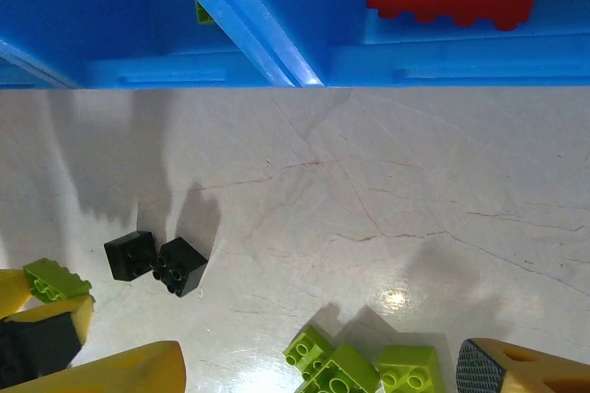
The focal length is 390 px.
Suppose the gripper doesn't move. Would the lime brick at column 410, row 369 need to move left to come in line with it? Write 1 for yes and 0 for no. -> 1
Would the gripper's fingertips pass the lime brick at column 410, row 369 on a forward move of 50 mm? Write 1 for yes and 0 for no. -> 0
